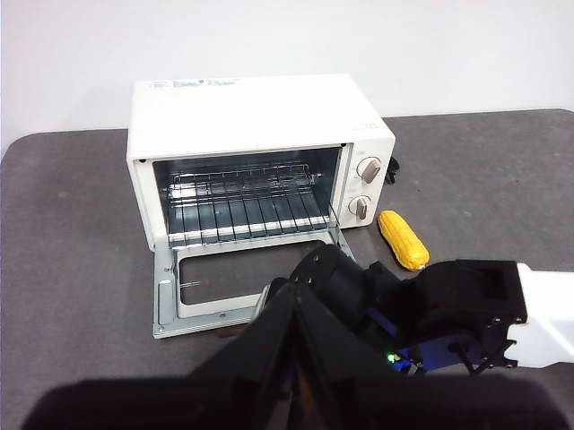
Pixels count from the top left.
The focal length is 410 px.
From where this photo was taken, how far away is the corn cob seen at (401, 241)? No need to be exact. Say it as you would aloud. Sixty-six centimetres.
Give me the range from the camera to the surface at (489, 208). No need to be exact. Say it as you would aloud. Seventy-nine centimetres.
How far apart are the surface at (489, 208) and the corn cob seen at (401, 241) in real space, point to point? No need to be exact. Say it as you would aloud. Twenty-five centimetres.
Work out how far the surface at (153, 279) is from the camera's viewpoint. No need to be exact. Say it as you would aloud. Sixty-one centimetres.
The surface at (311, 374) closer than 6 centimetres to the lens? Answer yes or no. No.
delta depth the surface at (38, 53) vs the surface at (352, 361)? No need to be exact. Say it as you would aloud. Sixty-nine centimetres.
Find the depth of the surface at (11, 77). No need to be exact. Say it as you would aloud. Seventy-nine centimetres.
